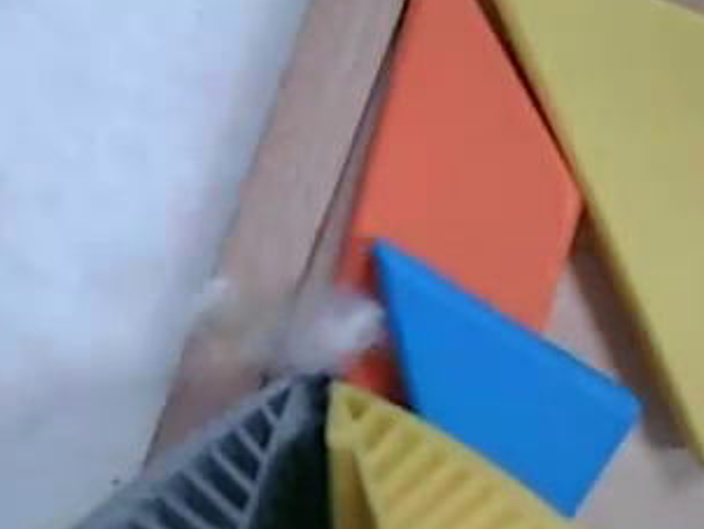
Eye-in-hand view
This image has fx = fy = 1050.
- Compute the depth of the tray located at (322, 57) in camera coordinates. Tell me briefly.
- The range from the camera to the tray located at (322, 57) is 118 millimetres.
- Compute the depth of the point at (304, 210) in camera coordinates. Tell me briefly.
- The range from the camera to the point at (304, 210) is 120 millimetres.
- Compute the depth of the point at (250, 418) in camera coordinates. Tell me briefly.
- The range from the camera to the point at (250, 418) is 115 millimetres.
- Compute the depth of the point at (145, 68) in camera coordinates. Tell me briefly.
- The range from the camera to the point at (145, 68) is 127 millimetres.
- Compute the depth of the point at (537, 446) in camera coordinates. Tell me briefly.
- The range from the camera to the point at (537, 446) is 118 millimetres.
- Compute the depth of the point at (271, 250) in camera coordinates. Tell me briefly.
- The range from the camera to the point at (271, 250) is 121 millimetres.
